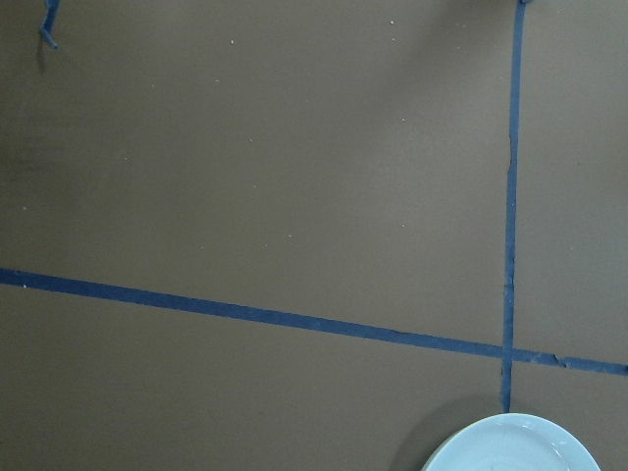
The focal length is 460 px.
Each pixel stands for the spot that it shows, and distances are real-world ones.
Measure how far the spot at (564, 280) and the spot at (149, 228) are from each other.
about 35.6 cm
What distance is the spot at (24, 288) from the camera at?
about 30.1 cm
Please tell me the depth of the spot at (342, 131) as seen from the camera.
about 38.0 cm
